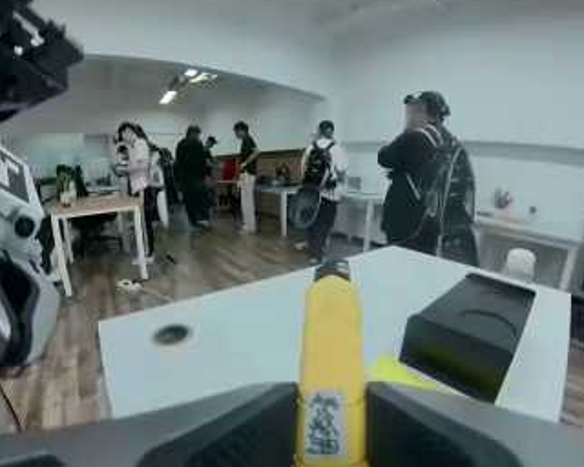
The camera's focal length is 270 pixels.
please estimate depth for the surface at (225, 318)
(in metres) A rough figure will do.
Answer:
0.5 meters
Which is the far one, the surface at (513, 190) or the knife at (331, 440)?
Answer:
the surface at (513, 190)
Checking: how far is the surface at (438, 121) from my camera right now? (in metres) A rough figure will do.
Answer:
1.4 meters
Quick one: depth of the surface at (247, 42)? (in metres) A rough figure will do.
Answer:
2.9 meters
How far off is the surface at (504, 192) from whoever took this picture? (in metres) A rough figure will do.
Answer:
2.0 meters
Work out which of the surface at (252, 4) and the surface at (393, 256) is closer to the camera.
Answer:
the surface at (393, 256)
Give the 3D distance separating the surface at (393, 256) and the knife at (331, 440). (in metres) A rough figure will do.
Answer:
0.8 meters
